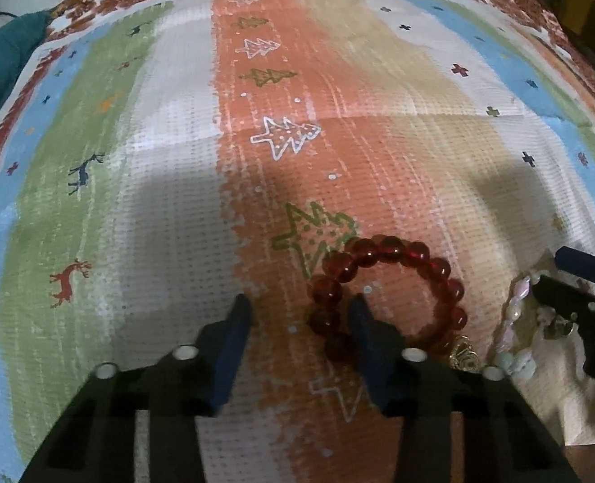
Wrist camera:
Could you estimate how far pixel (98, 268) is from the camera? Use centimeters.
I'd say 12 centimeters.

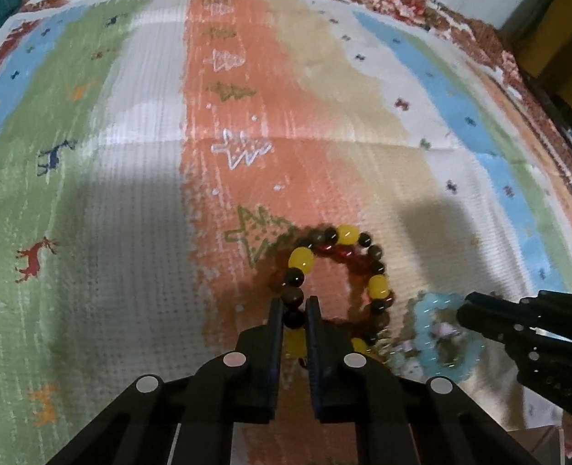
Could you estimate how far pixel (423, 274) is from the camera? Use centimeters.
I'd say 18 centimeters.

